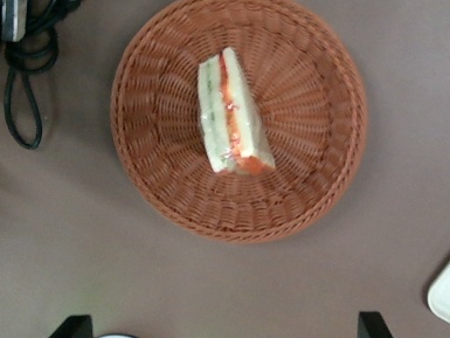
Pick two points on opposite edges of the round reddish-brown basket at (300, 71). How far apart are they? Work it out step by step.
Physical span ≈ 29.1 cm
Edge pixels: (111, 115), (366, 115)
Span in the image = 366 - 111 = 255 px
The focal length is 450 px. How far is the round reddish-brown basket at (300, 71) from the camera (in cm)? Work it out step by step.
Distance = focal length × physical span / span in the image = 450 × 29.1 / 255 = 51.4 cm
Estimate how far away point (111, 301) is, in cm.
65.4
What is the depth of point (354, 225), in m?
0.599
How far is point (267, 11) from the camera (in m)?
0.488
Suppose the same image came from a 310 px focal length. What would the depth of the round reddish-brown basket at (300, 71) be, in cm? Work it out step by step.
Distance = focal length × physical span / span in the image = 310 × 29.1 / 255 = 35.4 cm
